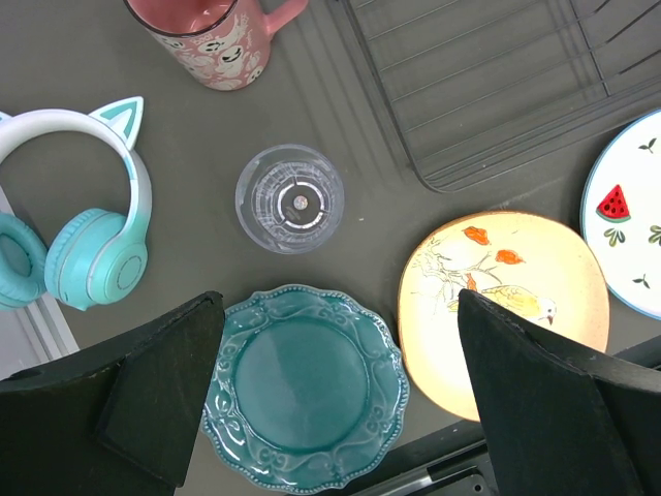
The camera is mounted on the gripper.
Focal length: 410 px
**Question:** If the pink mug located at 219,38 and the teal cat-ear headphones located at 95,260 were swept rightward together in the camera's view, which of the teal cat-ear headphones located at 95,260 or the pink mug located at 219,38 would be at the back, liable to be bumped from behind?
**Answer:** the teal cat-ear headphones

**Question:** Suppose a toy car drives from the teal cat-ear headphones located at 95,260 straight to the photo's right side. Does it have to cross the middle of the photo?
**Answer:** yes

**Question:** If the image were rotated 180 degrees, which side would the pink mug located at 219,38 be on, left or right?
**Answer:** right

